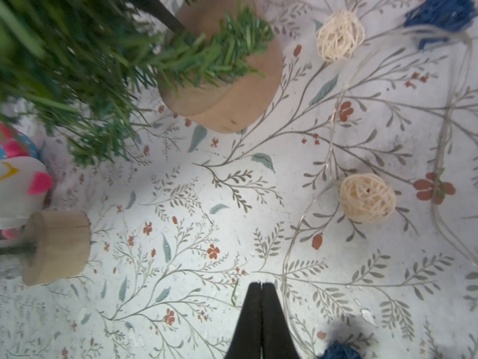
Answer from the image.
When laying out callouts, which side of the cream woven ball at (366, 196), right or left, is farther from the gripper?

Right.

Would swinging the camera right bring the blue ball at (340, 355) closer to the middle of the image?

Yes.

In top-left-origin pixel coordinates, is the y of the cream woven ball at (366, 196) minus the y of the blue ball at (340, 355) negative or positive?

Negative.

